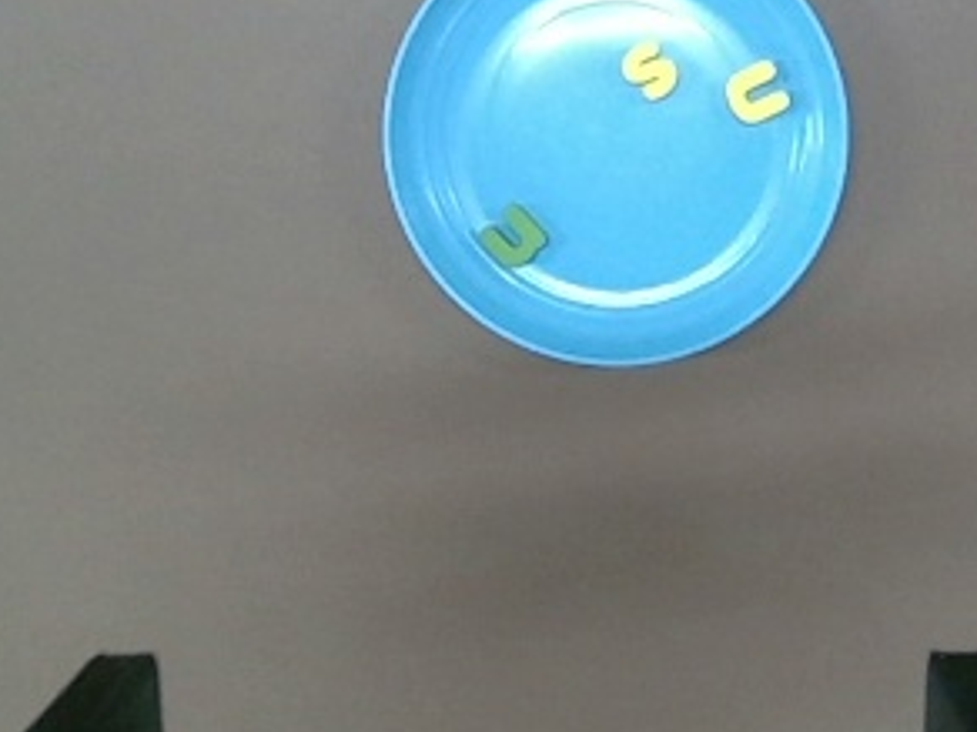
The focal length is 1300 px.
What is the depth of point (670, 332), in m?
0.566
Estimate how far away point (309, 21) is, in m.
0.578
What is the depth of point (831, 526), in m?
0.594
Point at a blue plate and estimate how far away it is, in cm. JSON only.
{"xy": [613, 125], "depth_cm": 57.2}
